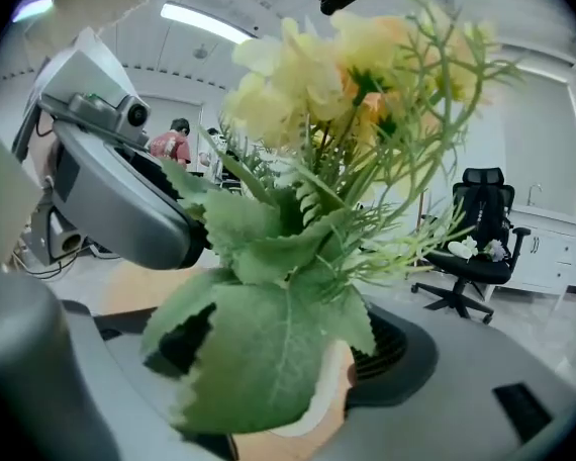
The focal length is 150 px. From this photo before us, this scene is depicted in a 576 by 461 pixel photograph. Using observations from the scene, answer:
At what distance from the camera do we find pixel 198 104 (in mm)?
2269

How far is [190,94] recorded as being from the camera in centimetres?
198.3

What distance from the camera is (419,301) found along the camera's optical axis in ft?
2.850

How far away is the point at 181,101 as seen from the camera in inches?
79.51

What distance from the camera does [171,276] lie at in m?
0.443

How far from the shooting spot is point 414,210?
4.309 feet

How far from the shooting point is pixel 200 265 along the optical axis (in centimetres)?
52.8

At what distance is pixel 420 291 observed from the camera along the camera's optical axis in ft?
3.193

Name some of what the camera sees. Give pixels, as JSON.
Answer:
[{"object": "office chair", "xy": [462, 264]}]

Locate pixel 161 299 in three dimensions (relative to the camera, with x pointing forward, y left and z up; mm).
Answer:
(329, 340, -190)
